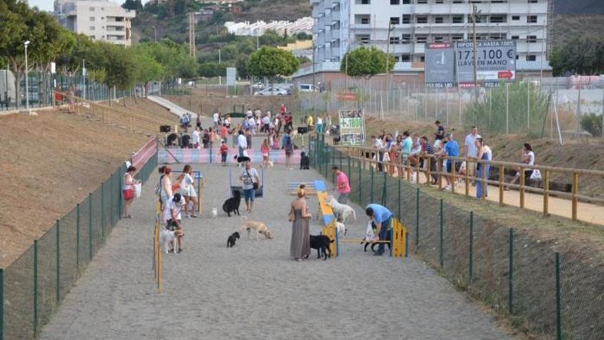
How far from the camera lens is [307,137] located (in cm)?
6975

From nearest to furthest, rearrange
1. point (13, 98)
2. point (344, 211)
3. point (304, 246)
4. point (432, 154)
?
point (304, 246) → point (344, 211) → point (432, 154) → point (13, 98)

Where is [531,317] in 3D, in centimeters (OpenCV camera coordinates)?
(303, 195, 1480)

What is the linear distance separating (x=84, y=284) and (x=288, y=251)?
217 inches

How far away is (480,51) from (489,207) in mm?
31149

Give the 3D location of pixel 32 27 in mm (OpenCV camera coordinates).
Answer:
(-14833, -7861, 61719)

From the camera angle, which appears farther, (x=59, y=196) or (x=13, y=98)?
(x=13, y=98)

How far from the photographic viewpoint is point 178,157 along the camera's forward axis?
5034 cm

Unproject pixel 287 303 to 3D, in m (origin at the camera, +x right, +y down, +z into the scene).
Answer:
(-0.22, 2.10, 17.58)

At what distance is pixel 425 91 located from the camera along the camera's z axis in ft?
183

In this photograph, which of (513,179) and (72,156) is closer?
(513,179)

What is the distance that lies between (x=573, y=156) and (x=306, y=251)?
1370 centimetres

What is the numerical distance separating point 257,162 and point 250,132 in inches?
551

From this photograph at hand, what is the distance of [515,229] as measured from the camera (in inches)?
747

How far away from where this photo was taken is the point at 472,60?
55.9 metres

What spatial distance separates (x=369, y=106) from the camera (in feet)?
243

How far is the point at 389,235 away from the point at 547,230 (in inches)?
203

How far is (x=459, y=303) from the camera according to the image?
683 inches

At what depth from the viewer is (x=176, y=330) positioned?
15.5m

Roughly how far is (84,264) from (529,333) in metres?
9.41

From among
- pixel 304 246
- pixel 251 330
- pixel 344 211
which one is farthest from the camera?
pixel 344 211

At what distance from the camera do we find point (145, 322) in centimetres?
1609

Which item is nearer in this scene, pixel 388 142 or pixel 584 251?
pixel 584 251
